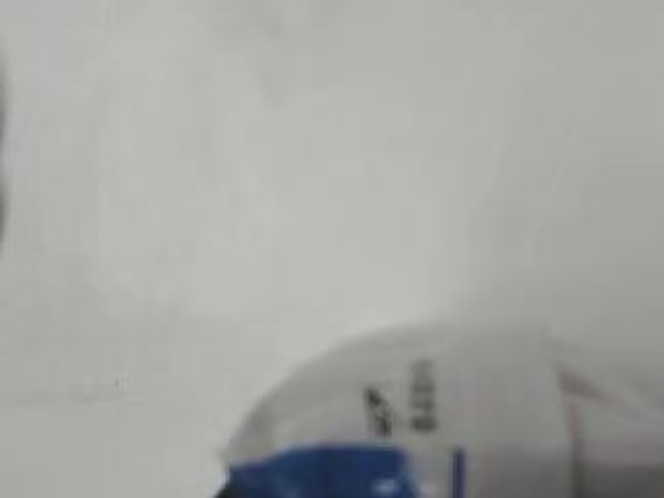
Based on this photo, what's the distance between pixel (107, 437) and pixel (341, 5), in meters?
My estimate is 0.084 m.
Compute the depth of pixel (341, 5) in camera coordinates. Answer in meters.
0.177 m from the camera.
What's the distance from my viewpoint to pixel (328, 97), in meters?
Roughly 0.177 m.
Camera distance of pixel (277, 138), in meters?
Somewhere near 0.177 m.
depth of pixel (572, 62)
Answer in meters.
I'd estimate 0.174 m.
Report the depth value at pixel (445, 164). Answer in meters.
Looks like 0.175 m.
What depth does the camera see pixel (476, 462) at, in meters?
Approximately 0.074 m.
How far is pixel (107, 437) from me, looking through this camera, in meters?
Looks like 0.178 m.
